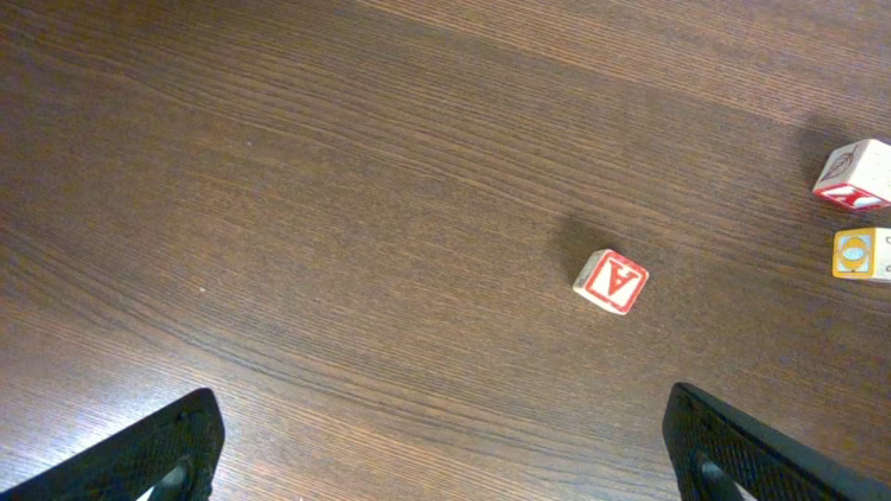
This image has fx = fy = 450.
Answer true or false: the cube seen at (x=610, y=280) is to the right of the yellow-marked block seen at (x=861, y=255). false
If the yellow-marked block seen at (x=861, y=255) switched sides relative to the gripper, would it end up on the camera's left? yes
